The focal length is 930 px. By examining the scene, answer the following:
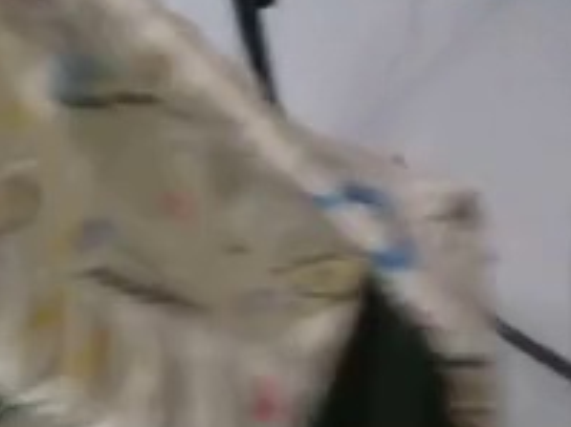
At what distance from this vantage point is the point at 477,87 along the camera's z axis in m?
1.383

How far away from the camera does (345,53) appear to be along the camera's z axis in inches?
57.40

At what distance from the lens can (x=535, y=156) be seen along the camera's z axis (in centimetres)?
130.2

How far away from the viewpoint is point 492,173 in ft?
4.240

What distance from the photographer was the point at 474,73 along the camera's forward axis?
1.401 m

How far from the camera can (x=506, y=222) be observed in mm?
1239

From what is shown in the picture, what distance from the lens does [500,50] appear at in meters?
1.415
